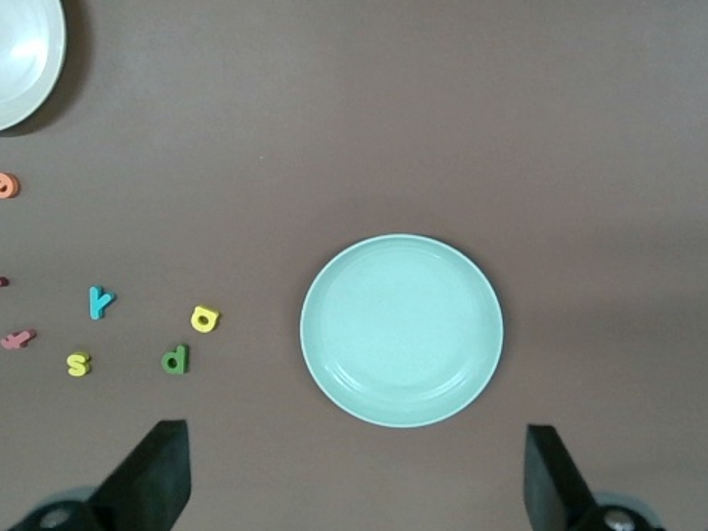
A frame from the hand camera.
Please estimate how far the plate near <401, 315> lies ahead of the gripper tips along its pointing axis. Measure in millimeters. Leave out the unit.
409
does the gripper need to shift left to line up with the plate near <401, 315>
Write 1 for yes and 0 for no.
0
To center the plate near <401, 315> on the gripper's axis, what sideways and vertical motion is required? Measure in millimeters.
16 right, then 76 down
